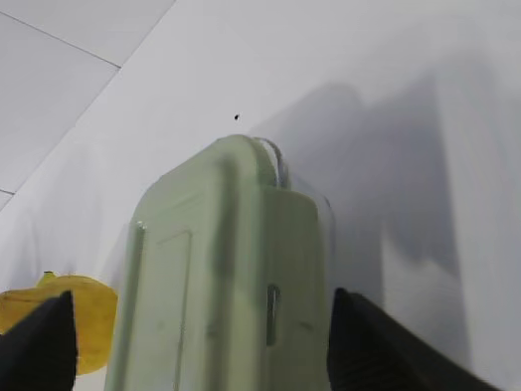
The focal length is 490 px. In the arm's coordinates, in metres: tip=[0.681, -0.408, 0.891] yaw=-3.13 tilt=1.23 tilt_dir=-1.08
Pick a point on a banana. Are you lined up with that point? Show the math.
Banana: pixel (93, 297)
Spot straight below the gripper: (396, 377)
Gap right in the picture: about -0.194 m
Gap up in the picture: about 0.091 m
Picture right, in the arm's axes = (cos(yaw), sin(yaw)) = (cos(-3.13), sin(-3.13)) = (-1.000, -0.012)
Picture up, in the arm's axes = (-sin(yaw), cos(yaw)) = (0.012, -1.000)
Move = gap right * picture right + gap up * picture up = -0.194 * (-1.000, -0.012) + 0.091 * (0.012, -1.000) = (0.195, -0.089) m
New position = tip + move = (0.681, -0.408) + (0.195, -0.089) = (0.876, -0.497) m
Length of the move = sqrt(0.195^2 + (-0.089)^2) = 0.214 m
Lined up (within 0.02 m)? 0.214 >= 0.02, so no
